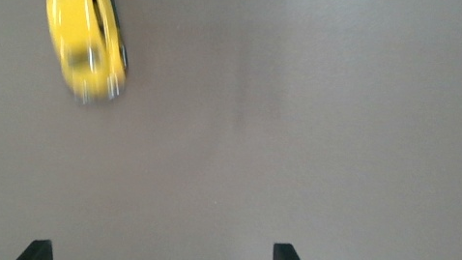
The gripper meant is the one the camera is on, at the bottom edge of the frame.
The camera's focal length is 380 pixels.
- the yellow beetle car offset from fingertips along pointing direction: 3.5 inches
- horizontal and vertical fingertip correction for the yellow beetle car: Left: 2.2 inches, up: 4.2 inches
